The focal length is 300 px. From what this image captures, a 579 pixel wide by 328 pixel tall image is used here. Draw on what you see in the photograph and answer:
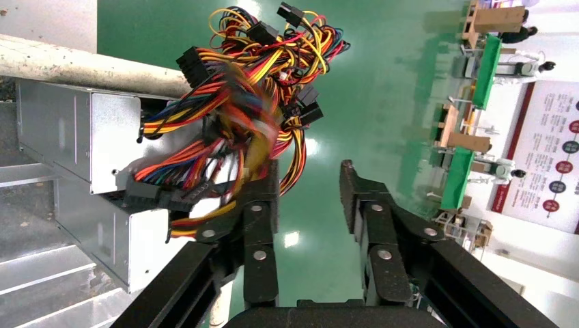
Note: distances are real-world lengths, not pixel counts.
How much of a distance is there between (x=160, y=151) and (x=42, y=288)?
215mm

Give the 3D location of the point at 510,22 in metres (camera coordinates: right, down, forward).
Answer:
(2.774, -1.836, 3.737)

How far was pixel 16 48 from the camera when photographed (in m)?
0.193

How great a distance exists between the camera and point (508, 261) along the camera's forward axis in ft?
14.477

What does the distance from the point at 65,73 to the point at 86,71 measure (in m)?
0.013

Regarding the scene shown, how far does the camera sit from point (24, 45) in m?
0.196

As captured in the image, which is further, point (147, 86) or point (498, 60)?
point (498, 60)

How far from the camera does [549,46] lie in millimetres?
4118

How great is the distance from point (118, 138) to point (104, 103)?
22 millimetres

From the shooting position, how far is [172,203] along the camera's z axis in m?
0.202

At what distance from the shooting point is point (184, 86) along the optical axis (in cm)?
28.8

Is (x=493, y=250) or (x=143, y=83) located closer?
(x=143, y=83)

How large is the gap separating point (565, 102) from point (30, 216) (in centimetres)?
564.5

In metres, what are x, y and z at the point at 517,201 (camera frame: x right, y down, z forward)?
(3.387, 0.512, 4.426)

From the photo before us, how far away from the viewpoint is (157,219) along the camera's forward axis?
20.6cm

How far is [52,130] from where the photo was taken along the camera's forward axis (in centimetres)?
20.4

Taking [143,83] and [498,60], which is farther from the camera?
[498,60]
